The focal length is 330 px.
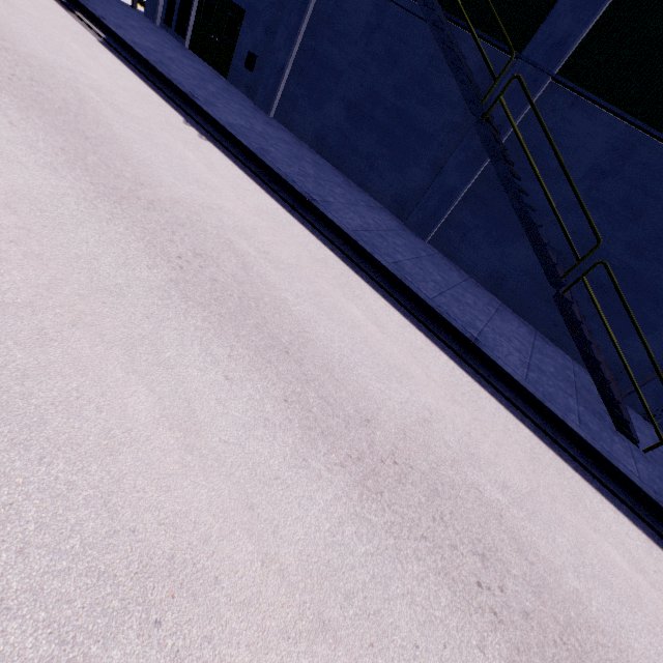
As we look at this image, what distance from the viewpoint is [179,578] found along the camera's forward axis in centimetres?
212

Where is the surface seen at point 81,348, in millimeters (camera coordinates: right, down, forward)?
(-2165, 148, 2869)

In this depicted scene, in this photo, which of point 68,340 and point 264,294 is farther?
point 264,294

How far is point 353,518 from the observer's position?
3.01 meters

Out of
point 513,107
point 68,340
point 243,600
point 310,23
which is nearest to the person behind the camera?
point 243,600

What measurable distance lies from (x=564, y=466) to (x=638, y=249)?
636 centimetres

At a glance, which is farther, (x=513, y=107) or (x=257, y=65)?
(x=257, y=65)

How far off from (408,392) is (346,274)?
288cm

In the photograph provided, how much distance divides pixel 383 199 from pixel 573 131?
17.5 ft

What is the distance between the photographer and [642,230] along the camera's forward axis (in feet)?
26.8

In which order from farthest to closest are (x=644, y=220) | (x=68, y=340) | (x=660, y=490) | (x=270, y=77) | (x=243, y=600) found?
1. (x=270, y=77)
2. (x=644, y=220)
3. (x=660, y=490)
4. (x=68, y=340)
5. (x=243, y=600)

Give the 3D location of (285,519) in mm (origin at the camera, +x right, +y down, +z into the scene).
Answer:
(-376, 1532, 2701)

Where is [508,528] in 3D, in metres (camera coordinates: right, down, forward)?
(2.06, 2.31, 3.88)

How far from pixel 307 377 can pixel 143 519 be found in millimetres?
2139

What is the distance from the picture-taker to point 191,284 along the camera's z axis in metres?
4.16

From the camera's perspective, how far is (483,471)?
4391mm

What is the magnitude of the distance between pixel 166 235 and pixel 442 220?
28.1 ft

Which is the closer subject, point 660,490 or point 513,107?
point 660,490

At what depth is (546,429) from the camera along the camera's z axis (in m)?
6.04

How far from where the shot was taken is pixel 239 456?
289cm

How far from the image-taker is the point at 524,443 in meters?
5.43

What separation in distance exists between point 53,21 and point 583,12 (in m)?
13.4

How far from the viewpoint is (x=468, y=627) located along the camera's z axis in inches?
111
